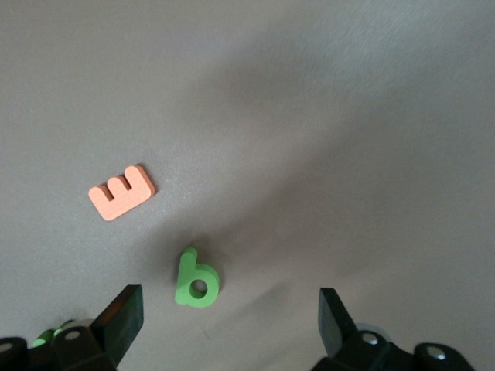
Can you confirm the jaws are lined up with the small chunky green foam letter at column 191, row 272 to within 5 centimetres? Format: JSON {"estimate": true}
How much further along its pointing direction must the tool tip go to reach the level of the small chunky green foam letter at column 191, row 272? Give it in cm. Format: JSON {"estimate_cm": 0.8}
